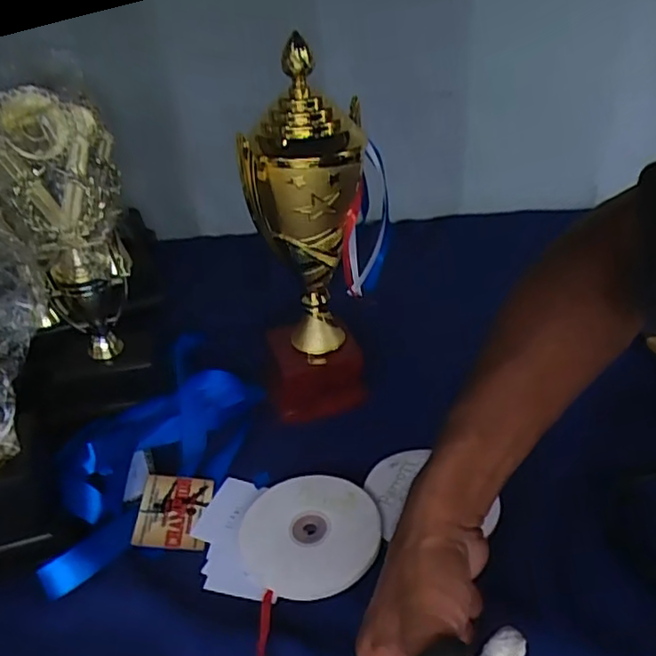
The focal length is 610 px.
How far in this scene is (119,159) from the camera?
0.865m

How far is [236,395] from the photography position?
0.592 meters

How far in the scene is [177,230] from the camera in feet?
3.285

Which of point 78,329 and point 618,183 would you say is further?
point 618,183

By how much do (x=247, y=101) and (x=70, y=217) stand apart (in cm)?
27.0

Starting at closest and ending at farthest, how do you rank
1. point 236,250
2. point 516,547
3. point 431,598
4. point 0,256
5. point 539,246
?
point 431,598 < point 0,256 < point 516,547 < point 236,250 < point 539,246

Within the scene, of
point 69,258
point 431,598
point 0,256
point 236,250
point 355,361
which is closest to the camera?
point 431,598

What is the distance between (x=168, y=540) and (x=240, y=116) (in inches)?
19.23

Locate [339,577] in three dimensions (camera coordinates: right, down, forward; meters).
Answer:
(0.008, 0.177, 0.434)

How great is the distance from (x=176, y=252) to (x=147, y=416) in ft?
1.188

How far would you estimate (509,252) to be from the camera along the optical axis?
95.8 centimetres

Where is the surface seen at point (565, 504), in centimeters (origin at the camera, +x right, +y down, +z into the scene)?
(19.1, 14.2, 49.2)

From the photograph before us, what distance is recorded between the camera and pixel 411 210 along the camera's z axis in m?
0.869

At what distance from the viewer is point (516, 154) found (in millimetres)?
816

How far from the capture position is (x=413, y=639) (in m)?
0.296

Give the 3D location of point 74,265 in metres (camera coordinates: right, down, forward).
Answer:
(-0.219, -0.054, 0.530)

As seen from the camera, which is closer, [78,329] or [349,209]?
[349,209]

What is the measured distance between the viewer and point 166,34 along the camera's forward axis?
0.594 m

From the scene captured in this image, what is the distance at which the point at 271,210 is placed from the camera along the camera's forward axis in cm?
48.6

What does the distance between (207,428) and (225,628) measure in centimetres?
19.0

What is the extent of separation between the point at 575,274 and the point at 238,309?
55.1 cm

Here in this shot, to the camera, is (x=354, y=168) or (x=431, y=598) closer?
(x=431, y=598)

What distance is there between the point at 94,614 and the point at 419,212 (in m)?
0.652
